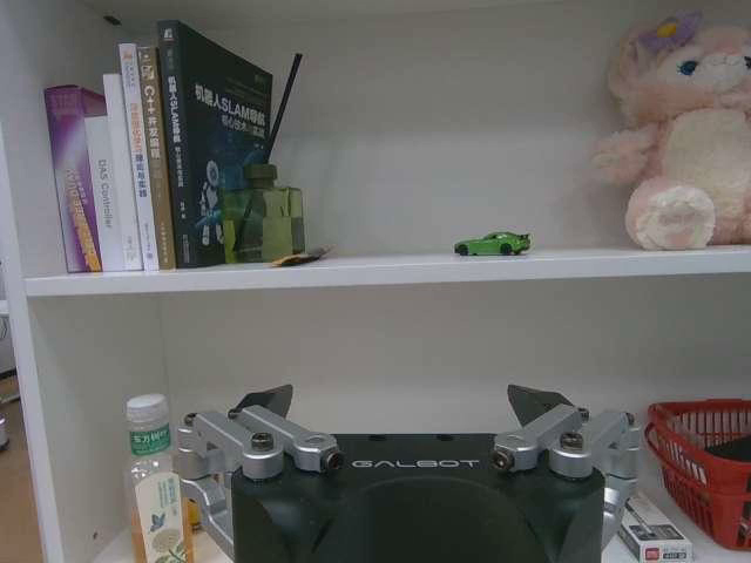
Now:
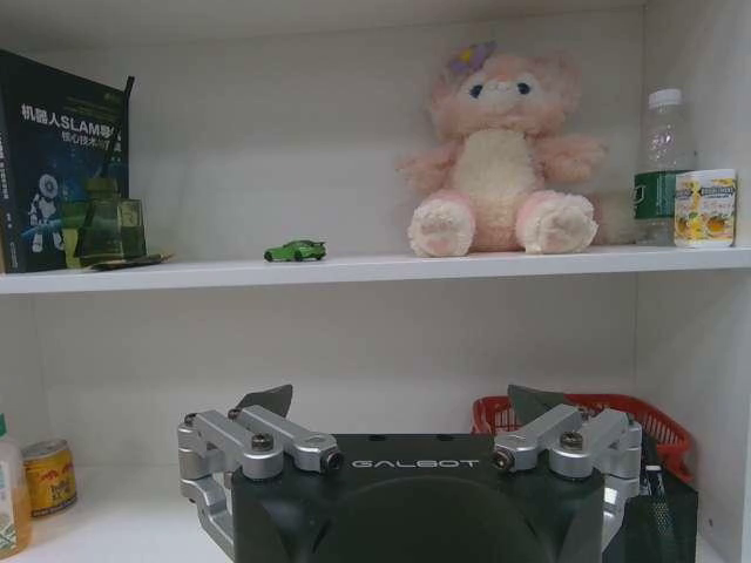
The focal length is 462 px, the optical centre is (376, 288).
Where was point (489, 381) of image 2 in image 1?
[657, 387]
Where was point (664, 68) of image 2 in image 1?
out of view
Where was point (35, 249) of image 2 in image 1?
[204, 242]
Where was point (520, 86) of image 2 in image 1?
[746, 60]
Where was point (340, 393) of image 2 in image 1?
[492, 399]
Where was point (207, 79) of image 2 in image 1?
[358, 59]
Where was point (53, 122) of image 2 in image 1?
[216, 104]
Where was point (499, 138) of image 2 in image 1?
[719, 120]
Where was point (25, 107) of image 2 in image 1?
[197, 87]
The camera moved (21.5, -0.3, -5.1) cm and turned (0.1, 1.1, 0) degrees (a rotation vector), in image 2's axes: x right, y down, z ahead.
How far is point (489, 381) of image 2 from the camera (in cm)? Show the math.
Same point in image 1: (657, 387)
Lens distortion: small
With the camera's turn undone = (657, 387) rotated by (-0.1, -1.1, 0) degrees = (645, 387)
Parallax in x = 645 - 489 = 156 px
Pixels from centre = 645 - 376 = 269 px
Depth = (focal length * move right - pixels from centre * move ahead) / parallax = (462 * 21.5 - 269 * (-5.1)) / 156 = (9933 - (-1371.9)) / 156 = 11304.9 / 156 = 72.5 cm
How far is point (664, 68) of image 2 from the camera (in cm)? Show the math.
Same point in image 1: out of view, so can't triangulate
Depth ≈ 58.7 cm
